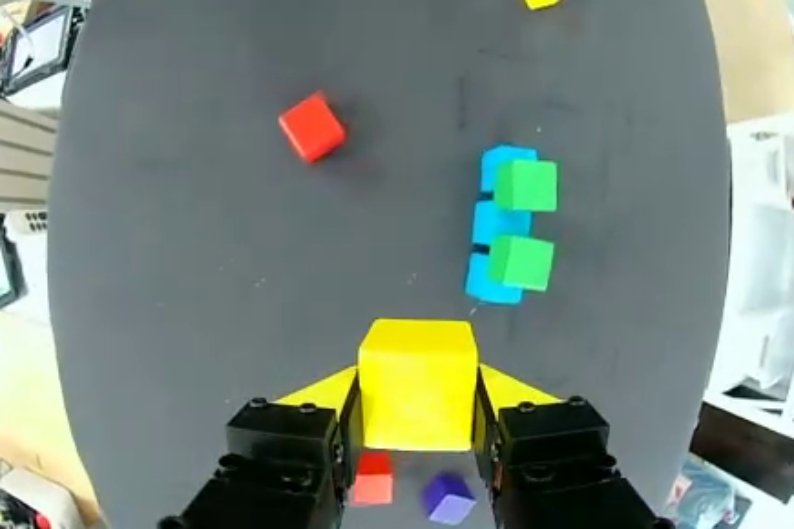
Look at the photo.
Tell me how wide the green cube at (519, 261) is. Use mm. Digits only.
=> 37
